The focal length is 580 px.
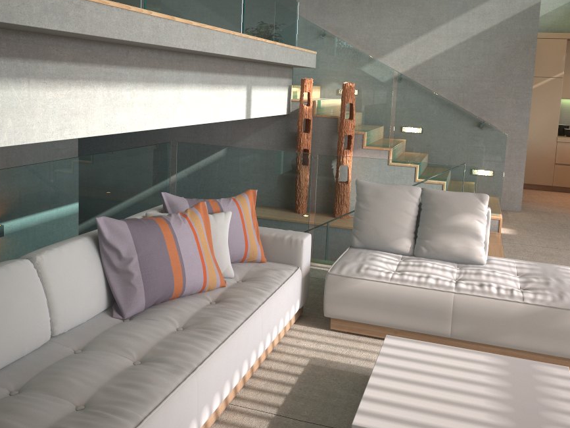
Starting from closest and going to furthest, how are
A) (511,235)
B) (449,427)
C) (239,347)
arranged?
(449,427) < (239,347) < (511,235)

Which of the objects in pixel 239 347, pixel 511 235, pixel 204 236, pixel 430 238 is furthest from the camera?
pixel 511 235

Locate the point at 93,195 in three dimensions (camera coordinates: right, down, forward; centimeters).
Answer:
(-145, -14, 442)

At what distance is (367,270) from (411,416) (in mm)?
1379

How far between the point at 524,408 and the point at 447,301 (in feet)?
3.31

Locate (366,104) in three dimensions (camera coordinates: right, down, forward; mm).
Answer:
(984, -1319, 6916)

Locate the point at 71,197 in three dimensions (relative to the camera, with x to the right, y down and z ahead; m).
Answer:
(-1.53, -0.12, 4.18)

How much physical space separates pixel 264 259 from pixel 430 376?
4.58 feet

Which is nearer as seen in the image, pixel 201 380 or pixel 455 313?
pixel 201 380

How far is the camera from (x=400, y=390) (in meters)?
2.66

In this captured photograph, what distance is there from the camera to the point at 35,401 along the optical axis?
2.16m

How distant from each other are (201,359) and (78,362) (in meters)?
0.50

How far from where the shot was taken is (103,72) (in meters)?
3.52

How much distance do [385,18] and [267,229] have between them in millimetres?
5057

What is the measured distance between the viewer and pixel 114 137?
26.3 feet

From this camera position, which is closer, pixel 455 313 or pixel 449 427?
pixel 449 427

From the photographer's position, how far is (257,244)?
3807 mm

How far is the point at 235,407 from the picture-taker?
2935 mm

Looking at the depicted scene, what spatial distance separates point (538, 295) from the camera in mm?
3461

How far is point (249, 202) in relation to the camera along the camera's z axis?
3.85m

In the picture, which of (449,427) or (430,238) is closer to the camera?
(449,427)

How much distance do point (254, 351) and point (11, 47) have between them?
76.9 inches

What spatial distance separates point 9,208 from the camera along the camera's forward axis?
3635mm
